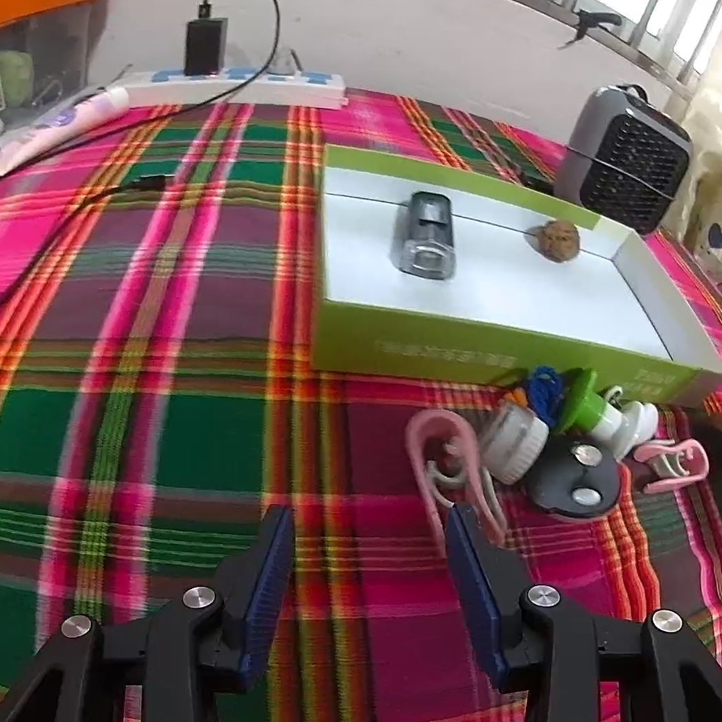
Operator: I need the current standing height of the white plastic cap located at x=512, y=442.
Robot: 2.6 cm
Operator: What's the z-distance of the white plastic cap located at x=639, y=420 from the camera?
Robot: 14.8 cm
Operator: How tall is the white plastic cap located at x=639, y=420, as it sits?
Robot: 3.2 cm
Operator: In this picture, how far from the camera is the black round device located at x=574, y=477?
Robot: 14.2 cm
